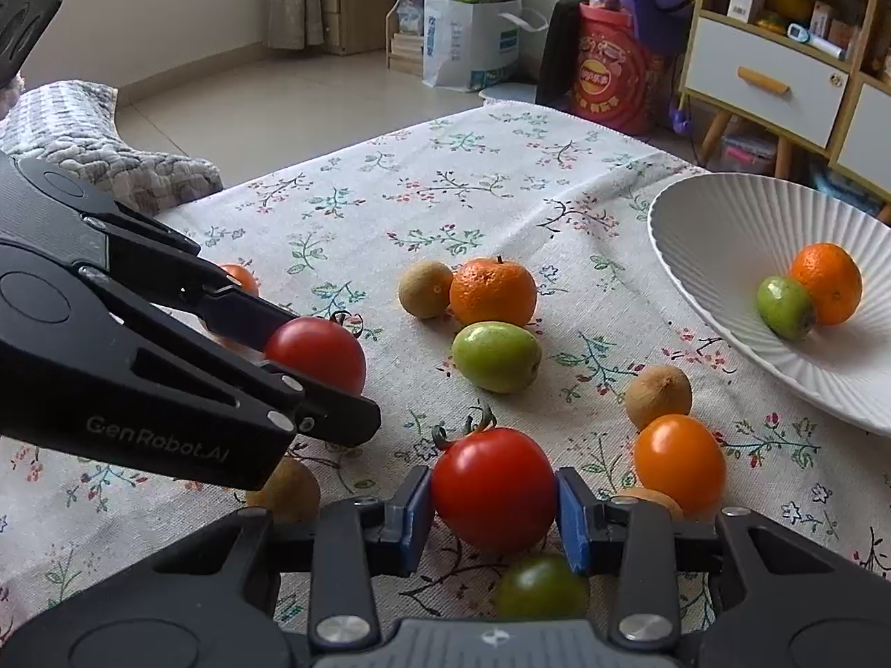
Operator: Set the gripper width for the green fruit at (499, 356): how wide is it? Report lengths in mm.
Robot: About 35 mm, judging by the image.
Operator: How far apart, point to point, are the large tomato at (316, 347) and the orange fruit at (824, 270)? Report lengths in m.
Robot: Roughly 0.237 m in a straight line.
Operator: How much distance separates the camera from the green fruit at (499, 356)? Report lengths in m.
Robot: 0.192 m.
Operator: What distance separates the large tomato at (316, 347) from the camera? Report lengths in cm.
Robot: It's 16.5 cm away.
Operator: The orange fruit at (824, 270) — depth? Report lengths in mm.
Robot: Estimated at 217 mm.
